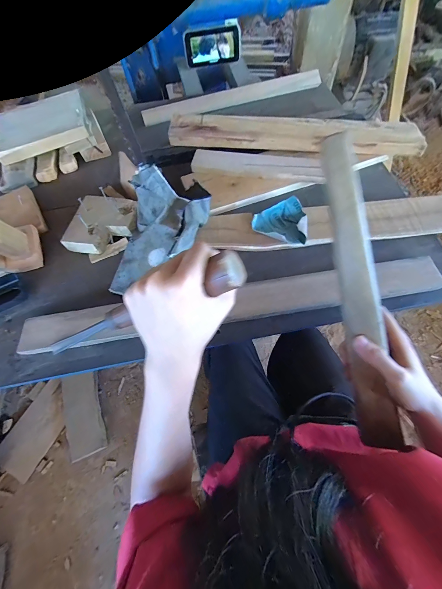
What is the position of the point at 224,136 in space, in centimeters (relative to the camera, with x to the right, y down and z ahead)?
(0.6, -30.7, 48.3)

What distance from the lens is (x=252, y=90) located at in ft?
2.04

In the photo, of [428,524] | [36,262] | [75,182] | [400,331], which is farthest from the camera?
[75,182]

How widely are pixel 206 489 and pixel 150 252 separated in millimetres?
397

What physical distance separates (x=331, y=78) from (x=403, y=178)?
0.86m

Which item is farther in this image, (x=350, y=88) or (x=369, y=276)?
(x=350, y=88)

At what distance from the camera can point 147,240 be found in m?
0.38

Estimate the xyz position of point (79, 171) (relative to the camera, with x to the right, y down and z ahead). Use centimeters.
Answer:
(-30.1, -26.2, 52.8)

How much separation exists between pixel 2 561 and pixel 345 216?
53.18 inches

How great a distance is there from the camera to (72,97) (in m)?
0.50

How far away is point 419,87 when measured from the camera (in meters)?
1.48

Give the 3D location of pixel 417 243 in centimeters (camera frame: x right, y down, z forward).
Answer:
(30.7, -8.0, 38.9)

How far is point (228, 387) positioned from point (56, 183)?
571 mm

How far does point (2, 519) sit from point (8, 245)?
104.0 cm

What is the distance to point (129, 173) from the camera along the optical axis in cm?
45.0

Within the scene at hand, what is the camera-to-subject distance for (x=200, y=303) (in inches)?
7.52

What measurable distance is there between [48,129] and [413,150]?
2.261 ft

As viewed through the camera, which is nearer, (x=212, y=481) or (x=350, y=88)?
(x=212, y=481)

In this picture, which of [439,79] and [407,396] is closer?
[407,396]

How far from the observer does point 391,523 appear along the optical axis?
186mm

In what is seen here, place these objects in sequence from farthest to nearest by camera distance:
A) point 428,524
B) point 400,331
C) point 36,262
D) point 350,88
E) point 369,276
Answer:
point 350,88
point 36,262
point 400,331
point 369,276
point 428,524

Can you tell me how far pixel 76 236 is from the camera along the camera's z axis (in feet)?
1.33

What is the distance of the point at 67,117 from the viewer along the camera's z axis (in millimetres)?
479
